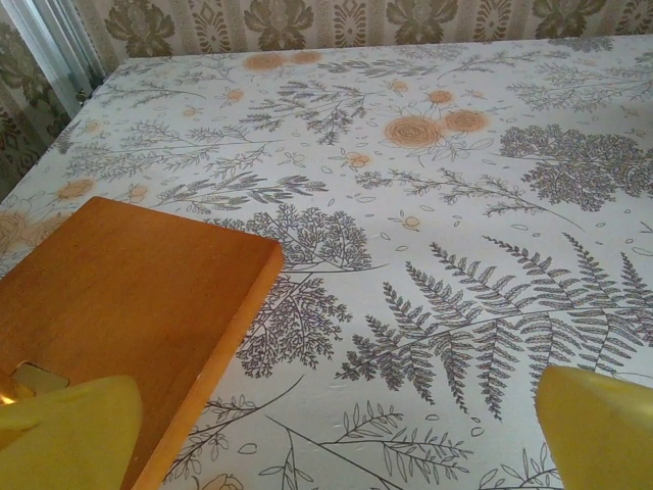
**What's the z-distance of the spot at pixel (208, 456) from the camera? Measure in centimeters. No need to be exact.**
15 cm.

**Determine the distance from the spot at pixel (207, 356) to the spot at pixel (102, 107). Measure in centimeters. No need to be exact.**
28 cm.

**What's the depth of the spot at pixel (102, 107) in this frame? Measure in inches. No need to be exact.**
13 in.

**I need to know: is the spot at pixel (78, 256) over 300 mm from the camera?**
No.

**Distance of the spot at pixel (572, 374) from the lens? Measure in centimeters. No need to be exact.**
8 cm.

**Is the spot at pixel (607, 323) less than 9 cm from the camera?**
No.

